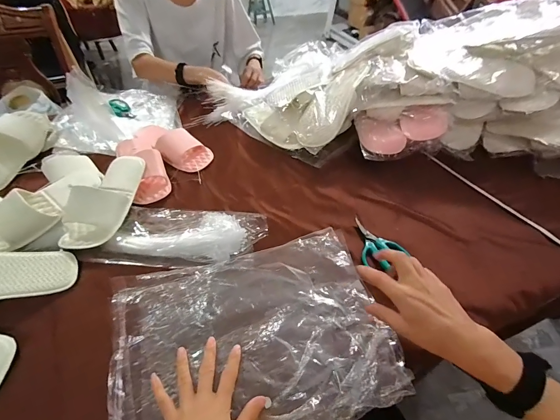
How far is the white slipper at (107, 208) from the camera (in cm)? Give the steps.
Opposite edges: (117, 157), (82, 250)
Real size parallel to the image plane ≈ 19.0 cm
Size in the image = sqrt((117 - 82)^2 + (250 - 157)^2) = 99 px
Focal length ≈ 300 px
Depth = focal length * real size / size in the image = 300 * 19.0 / 99 = 57.6 cm
